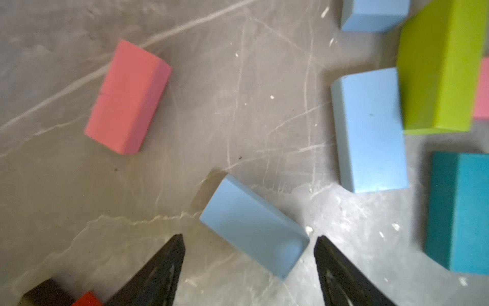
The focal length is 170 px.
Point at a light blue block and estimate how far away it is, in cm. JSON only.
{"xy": [253, 225], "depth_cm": 9.6}
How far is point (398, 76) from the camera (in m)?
0.097
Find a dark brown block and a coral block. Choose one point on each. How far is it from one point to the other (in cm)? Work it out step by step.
Dark brown block: pixel (47, 293), depth ≈ 12.0 cm
Coral block: pixel (126, 97), depth ≈ 10.0 cm
Difference in the image plane ≈ 14.2 cm
Depth difference = 12.0 - 10.0 = 2.0 cm
Distance = √(difference in the image plane² + depth difference²) = √(14.2² + 2.0²) = 14.3 cm
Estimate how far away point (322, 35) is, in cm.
10.3
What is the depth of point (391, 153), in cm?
8.8
